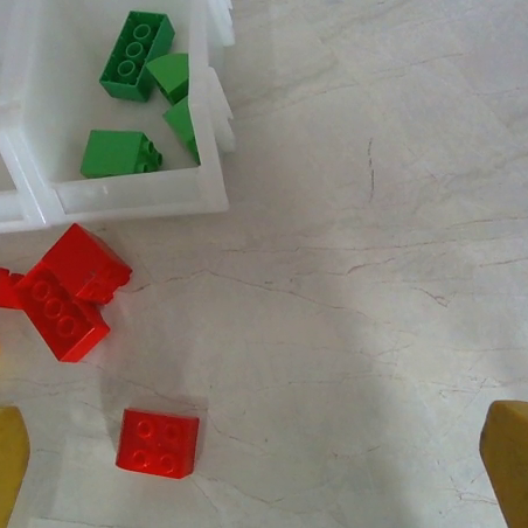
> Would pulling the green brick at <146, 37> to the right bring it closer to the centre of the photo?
Yes
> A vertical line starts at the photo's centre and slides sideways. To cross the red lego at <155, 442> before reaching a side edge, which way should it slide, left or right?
Left
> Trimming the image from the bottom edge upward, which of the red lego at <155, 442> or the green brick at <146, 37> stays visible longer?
The green brick
